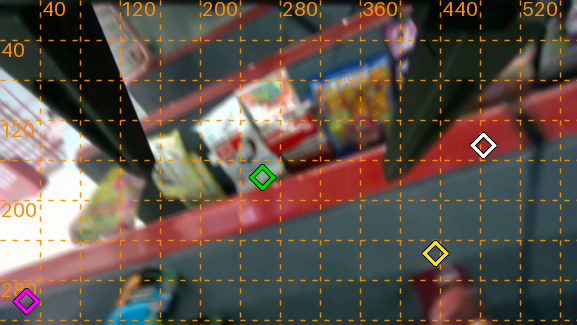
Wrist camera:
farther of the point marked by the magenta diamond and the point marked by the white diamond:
the point marked by the magenta diamond
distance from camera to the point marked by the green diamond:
731 millimetres
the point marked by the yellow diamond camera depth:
344 millimetres
